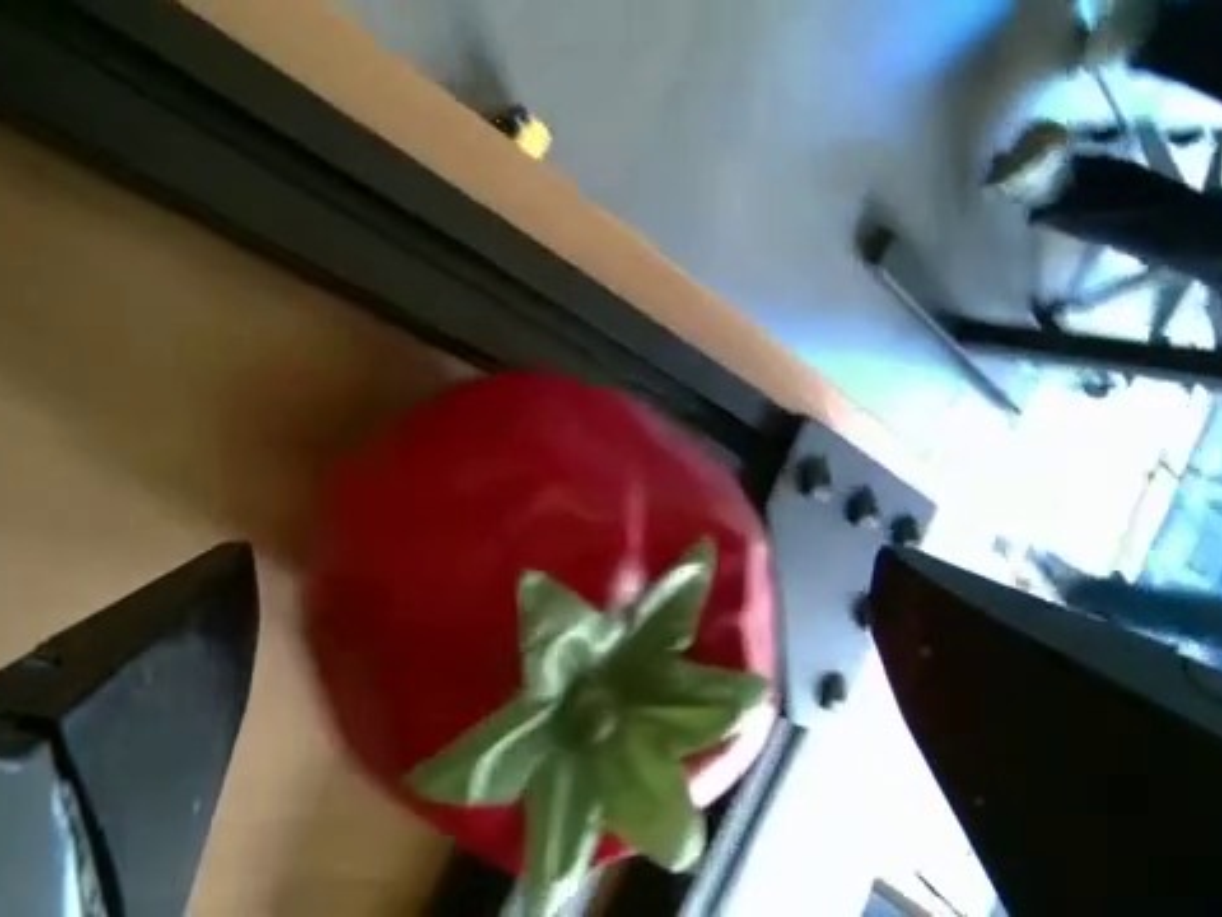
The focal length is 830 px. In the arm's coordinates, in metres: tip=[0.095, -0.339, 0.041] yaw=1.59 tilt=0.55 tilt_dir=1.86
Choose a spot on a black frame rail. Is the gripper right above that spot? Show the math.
Black frame rail: at (444, 217)
Where the gripper would land: (574, 597)
Error right in the image: about -0.004 m
Error up in the image: about 0.050 m
Image right, in the arm's axes = (cos(yaw), sin(yaw)) = (cos(1.59), sin(1.59)) = (-0.019, 1.000)
Image up, in the arm's axes = (-sin(yaw), cos(yaw)) = (-1.000, -0.019)
Move = error right * image right + error up * image up = -0.004 * (-0.019, 1.000) + 0.050 * (-1.000, -0.019) = (-0.050, -0.005) m
Target = tip + move = (0.095, -0.339) + (-0.050, -0.005) = (0.045, -0.344) m
Length of the move = sqrt((-0.050)^2 + (-0.005)^2) = 0.050 m
Lined up (within 0.02 m)? 0.050 >= 0.02, so no
